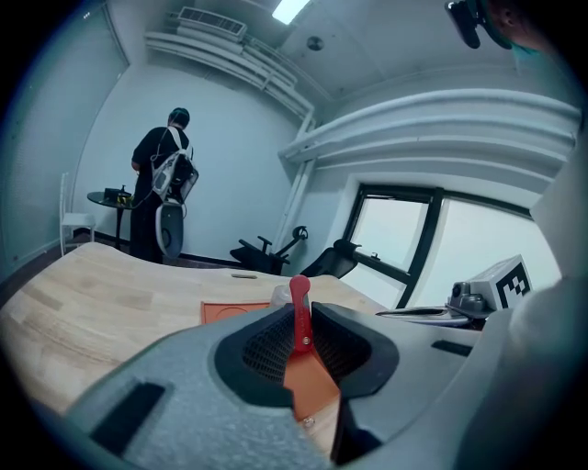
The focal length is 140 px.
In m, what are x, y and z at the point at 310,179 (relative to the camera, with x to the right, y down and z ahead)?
(0.181, -0.841, 2.008)

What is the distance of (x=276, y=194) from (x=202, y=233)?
124.1 cm

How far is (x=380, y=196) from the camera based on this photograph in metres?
1.43

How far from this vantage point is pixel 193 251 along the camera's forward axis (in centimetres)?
166.1

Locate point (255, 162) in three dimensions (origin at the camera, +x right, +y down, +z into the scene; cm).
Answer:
(-61.8, -107.1, 185.0)

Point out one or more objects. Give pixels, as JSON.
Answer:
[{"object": "person", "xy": [155, 198]}, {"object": "drawer", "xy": [310, 384]}]

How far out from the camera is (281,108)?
70.92 inches

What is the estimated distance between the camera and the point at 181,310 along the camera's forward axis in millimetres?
260

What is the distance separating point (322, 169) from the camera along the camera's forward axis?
1888mm

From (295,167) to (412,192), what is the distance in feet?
5.83

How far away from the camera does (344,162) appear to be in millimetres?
1591

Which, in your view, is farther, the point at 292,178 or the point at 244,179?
the point at 292,178

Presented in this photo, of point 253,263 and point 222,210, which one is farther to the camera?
point 222,210

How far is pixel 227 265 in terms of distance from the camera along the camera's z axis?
6.416ft

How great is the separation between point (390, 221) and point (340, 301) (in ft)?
3.77

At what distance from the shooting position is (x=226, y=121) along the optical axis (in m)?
1.46

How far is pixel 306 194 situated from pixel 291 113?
147.6 cm

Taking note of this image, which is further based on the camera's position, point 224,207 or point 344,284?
point 224,207
